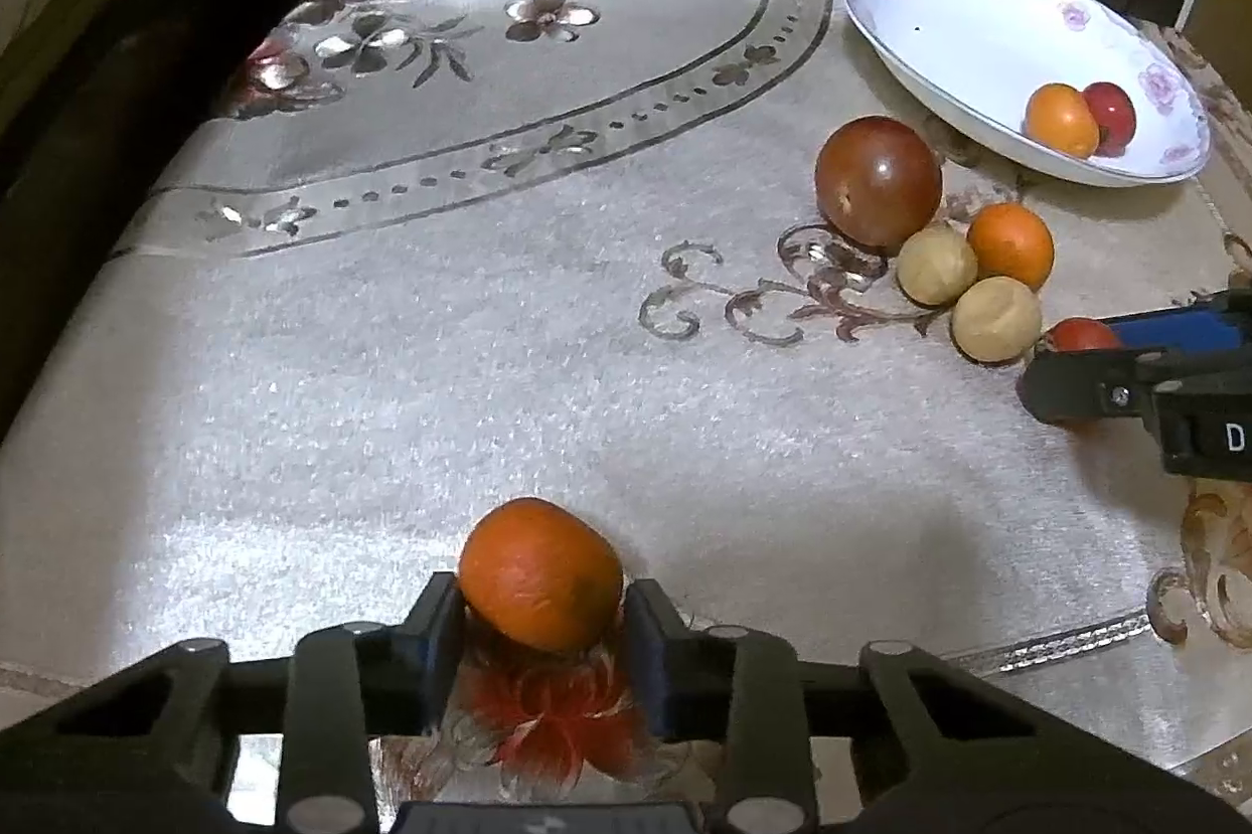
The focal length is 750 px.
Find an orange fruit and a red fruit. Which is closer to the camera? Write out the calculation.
Orange fruit: pixel (539, 576), depth ≈ 13.5 cm
Red fruit: pixel (1110, 105), depth ≈ 22.3 cm
Depths: 13.5 < 22.3
Closer: orange fruit
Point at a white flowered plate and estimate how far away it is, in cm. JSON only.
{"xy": [970, 27], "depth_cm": 28.9}
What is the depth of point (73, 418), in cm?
18.3
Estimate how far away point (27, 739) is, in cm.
6.0
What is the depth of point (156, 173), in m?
0.249
